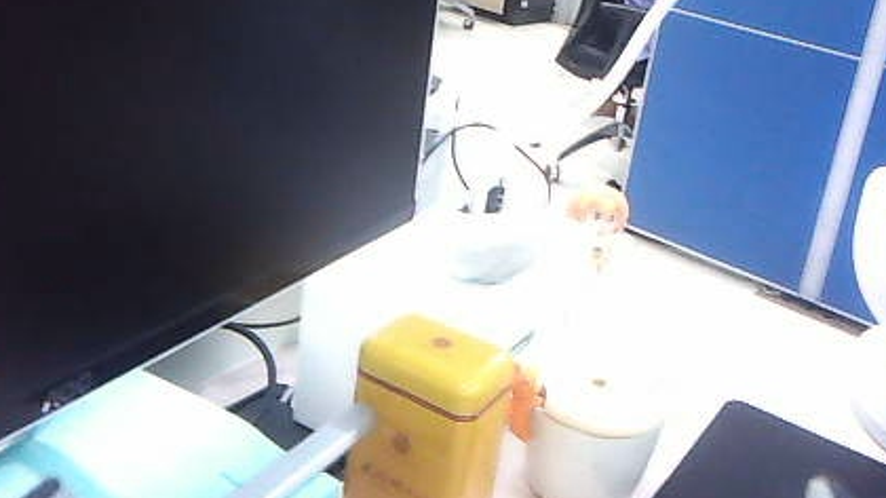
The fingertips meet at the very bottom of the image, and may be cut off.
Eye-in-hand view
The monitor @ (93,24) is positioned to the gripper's left.
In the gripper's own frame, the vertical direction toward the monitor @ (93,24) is down.
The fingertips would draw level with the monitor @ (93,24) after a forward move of 27.5 centimetres.
